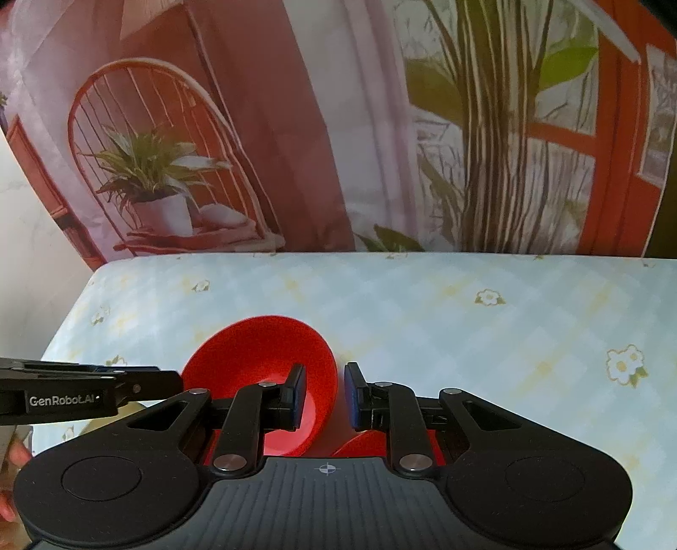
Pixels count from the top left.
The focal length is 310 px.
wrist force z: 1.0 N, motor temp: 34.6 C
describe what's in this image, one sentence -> A black gripper reaches over a table with a pale floral cloth toward red cup- or bowl-like items, with another GenRobot.AI device at the left and a printed backdrop of a chair and plants behind.
How far does point (389, 134) sit from the printed backdrop located at (321, 126)? Answer in a sentence. -> My estimate is 2.9 inches.
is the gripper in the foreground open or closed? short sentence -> It's open, with a gap between the fingertips.
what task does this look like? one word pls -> Grasping
Say whether point (171, 353) sits closer to the lens than point (528, 301) does. Return a boolean. -> false
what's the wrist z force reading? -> 1.0 N
Estimate depth: the printed backdrop located at (321, 126). Answer in a sentence. -> The camera is 12.3 inches from the printed backdrop located at (321, 126).
Can you estimate how far point (171, 353) is from point (60, 237)? Tell me briefly. -> ~35.8 inches
